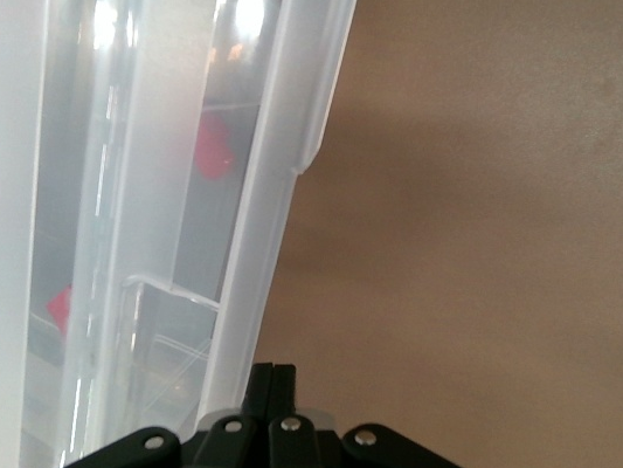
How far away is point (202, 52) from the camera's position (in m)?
0.244

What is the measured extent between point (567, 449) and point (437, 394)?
0.276 feet

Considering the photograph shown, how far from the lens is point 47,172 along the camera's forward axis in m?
0.268

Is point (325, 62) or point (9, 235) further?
point (9, 235)

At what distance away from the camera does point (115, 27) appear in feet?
0.808

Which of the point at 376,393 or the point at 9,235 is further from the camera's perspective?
the point at 376,393

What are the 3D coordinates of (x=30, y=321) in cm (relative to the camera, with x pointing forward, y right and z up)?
(28.2, -17.8, -5.5)

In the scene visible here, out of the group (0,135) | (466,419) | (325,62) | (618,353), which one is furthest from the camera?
(466,419)

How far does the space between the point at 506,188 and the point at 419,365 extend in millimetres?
130

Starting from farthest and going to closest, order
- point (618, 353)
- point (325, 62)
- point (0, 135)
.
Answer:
1. point (618, 353)
2. point (0, 135)
3. point (325, 62)

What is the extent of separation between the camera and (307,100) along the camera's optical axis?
160 mm

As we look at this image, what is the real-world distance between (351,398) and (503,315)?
4.85 inches

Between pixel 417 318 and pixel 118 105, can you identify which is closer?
pixel 118 105

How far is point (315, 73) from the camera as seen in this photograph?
0.519 feet

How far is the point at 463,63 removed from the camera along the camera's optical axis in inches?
10.24

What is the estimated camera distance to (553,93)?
249 millimetres

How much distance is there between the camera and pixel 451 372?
0.303m

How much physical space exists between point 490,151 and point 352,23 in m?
0.114

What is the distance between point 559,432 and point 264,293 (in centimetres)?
23.3

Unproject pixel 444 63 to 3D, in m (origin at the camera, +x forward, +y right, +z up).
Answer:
(0.263, 0.078, 0.100)

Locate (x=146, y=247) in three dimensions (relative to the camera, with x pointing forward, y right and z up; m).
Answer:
(0.270, -0.099, -0.008)

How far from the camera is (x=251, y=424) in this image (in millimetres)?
120

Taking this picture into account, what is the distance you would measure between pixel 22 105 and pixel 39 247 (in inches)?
3.40
